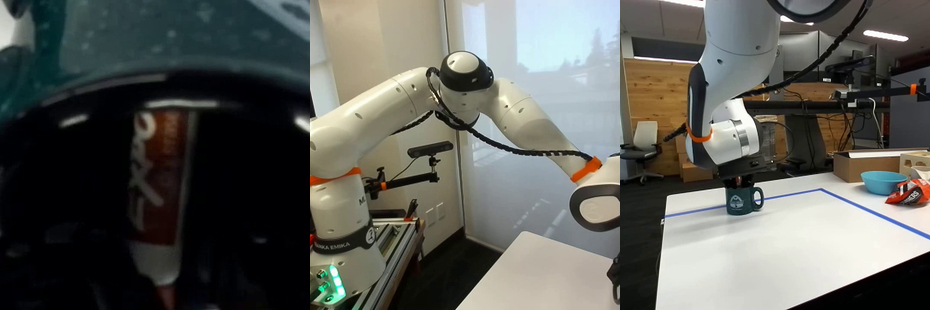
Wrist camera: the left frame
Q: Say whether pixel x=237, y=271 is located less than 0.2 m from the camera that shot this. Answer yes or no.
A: yes
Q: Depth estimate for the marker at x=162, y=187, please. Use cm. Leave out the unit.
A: 13.3
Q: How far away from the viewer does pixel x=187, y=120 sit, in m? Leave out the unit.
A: 0.129
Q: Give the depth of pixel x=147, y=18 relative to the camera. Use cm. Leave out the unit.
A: 11.0
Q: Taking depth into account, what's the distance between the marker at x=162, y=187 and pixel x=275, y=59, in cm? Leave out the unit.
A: 4.1
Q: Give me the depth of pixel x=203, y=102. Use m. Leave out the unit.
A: 0.102
